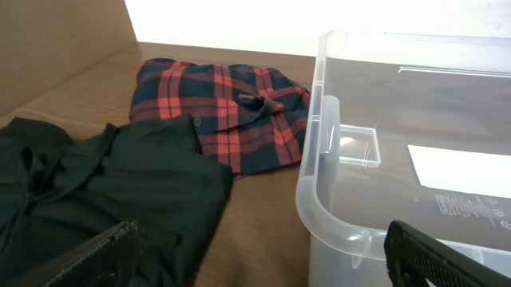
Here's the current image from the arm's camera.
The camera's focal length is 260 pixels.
Moving straight along its axis, the tool tip reaches the level of the container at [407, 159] after 211 mm.
Centering the tool tip on the black garment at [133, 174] calls for a sideways translation of 127 mm left.
For alignment with the container, the direction of travel is right.
